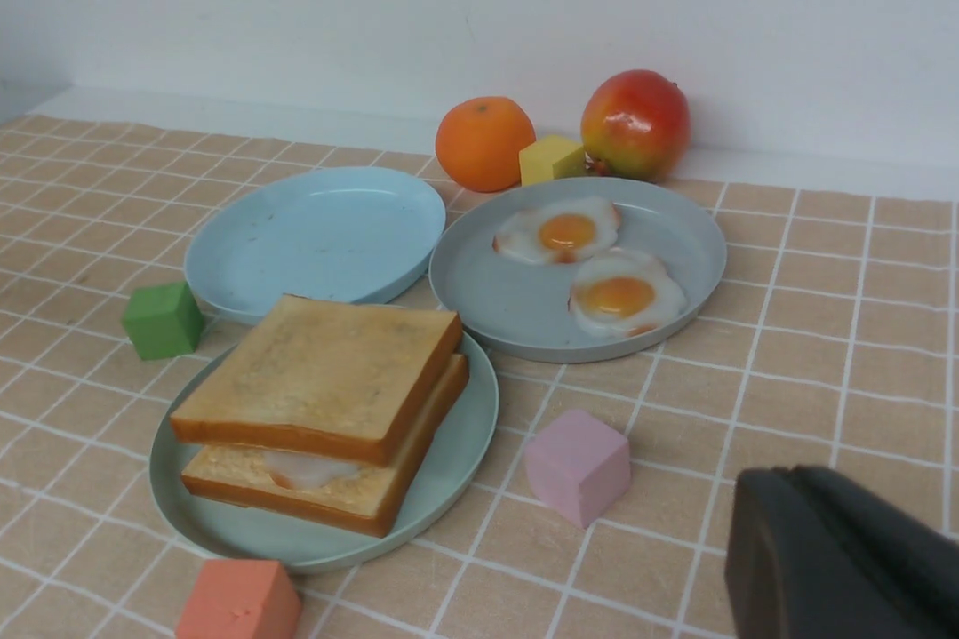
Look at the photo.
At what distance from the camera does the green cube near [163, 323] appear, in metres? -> 0.503 m
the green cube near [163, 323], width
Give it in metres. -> 0.047 m
